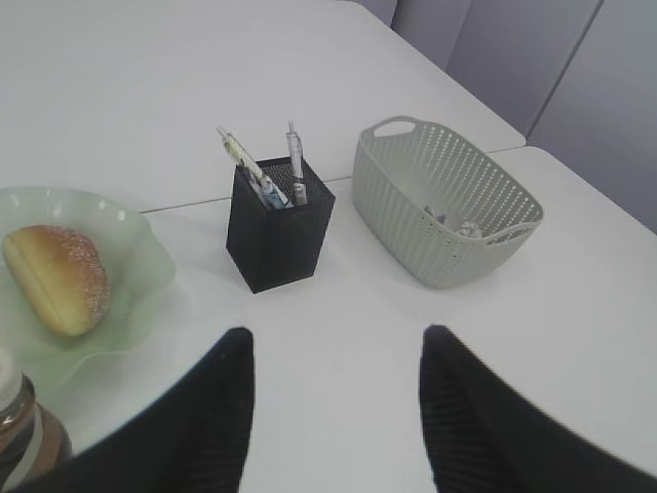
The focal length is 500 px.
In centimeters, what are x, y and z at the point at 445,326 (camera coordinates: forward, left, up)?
(52.7, -12.0, -10.1)

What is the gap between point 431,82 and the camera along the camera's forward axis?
3.218 ft

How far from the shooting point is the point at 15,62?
71.4 centimetres

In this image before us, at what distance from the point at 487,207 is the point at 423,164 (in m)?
0.11

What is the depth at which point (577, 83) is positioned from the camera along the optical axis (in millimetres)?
1002

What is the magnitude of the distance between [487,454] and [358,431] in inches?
14.48

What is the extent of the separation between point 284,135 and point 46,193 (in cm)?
34.2

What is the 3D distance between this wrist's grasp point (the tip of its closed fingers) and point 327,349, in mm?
361

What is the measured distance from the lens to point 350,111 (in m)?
0.82

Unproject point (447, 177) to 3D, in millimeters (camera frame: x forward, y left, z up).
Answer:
(670, -156, 68)

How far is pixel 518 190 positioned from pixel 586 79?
541mm

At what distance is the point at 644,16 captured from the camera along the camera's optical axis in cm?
87.6

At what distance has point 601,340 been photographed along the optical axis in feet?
1.84

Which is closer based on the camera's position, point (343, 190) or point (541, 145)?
point (343, 190)

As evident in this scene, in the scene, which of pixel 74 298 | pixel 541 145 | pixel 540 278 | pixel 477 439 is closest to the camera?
pixel 477 439

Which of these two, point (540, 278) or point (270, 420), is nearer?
point (270, 420)

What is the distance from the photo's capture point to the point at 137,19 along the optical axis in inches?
35.47

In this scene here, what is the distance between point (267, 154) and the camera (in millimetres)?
684

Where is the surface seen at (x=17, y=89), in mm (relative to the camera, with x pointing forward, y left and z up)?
(666, 408, 181)

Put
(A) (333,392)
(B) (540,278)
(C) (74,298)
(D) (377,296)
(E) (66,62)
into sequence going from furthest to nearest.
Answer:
1. (E) (66,62)
2. (B) (540,278)
3. (D) (377,296)
4. (A) (333,392)
5. (C) (74,298)

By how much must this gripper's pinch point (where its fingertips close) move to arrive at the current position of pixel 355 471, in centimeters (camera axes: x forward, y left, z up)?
(27.4, -1.8, -15.7)

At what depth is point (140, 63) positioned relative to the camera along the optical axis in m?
0.79

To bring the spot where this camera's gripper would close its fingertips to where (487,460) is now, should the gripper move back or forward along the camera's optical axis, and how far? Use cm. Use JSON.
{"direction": "back", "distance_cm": 4.4}

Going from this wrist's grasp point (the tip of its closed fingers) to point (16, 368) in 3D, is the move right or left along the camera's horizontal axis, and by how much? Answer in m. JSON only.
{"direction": "left", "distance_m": 0.146}

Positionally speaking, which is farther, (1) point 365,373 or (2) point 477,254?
(2) point 477,254

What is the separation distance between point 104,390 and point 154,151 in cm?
32.8

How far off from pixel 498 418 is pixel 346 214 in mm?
550
